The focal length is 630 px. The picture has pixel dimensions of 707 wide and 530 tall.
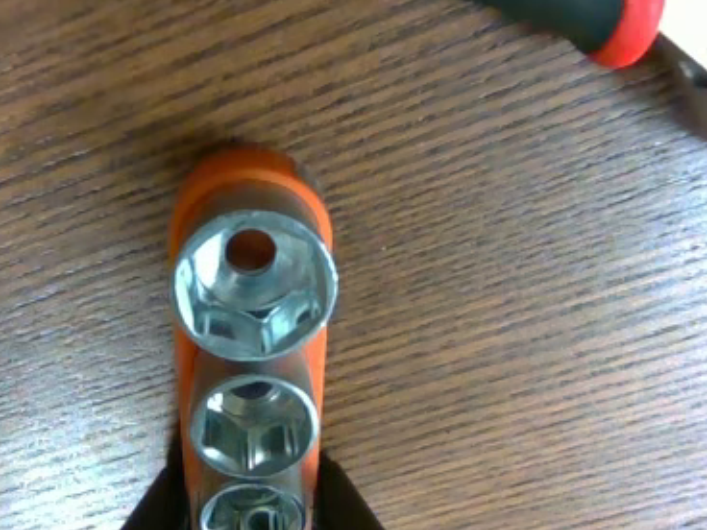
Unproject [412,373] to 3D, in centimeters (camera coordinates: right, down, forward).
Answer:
(0.8, 1.5, 8.9)

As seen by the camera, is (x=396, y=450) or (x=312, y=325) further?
(x=396, y=450)

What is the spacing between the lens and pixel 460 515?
10.2cm

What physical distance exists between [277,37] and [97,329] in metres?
0.044

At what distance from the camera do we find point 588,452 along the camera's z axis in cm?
9.9

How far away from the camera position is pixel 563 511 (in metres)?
0.104

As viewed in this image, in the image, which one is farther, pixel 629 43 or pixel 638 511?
pixel 638 511

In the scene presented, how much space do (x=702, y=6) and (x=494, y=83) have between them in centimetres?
2.0

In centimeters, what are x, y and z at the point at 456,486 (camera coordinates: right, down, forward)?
(1.5, 3.4, 9.9)

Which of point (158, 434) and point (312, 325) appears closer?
point (312, 325)

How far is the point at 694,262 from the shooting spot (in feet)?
0.288

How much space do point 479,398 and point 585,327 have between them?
0.017m

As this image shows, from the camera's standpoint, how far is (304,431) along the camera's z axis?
7.3 cm

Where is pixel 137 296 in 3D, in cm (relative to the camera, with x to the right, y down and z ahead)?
(-2.8, 0.4, 7.9)

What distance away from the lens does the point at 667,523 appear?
0.108 metres

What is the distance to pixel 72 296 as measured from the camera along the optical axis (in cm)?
7.7

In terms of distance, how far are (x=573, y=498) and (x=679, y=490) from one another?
0.64 inches

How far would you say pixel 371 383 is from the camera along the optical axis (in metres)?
0.089

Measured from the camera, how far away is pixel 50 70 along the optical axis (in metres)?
0.066
